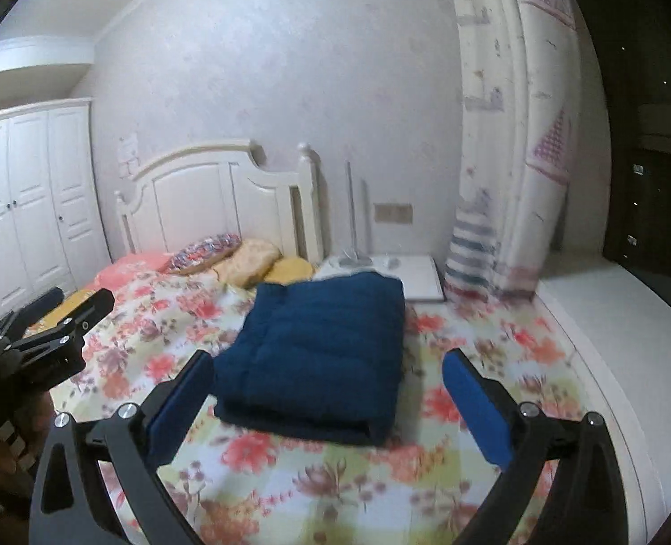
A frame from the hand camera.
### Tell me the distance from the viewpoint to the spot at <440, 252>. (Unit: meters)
1.293

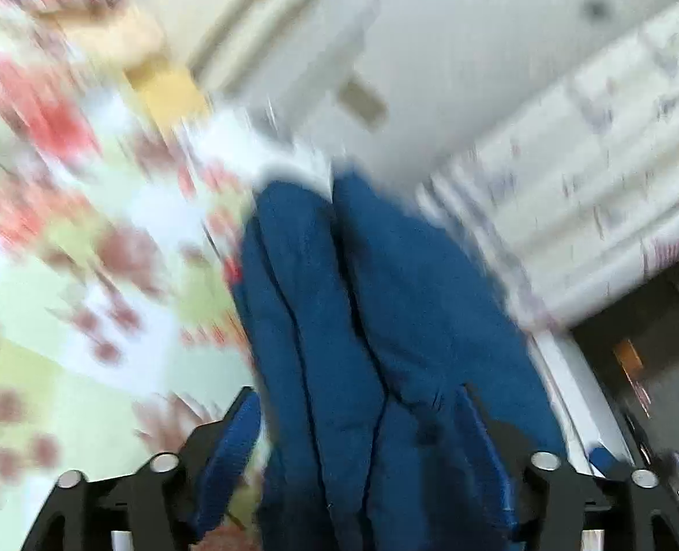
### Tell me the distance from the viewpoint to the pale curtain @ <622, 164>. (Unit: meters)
0.607

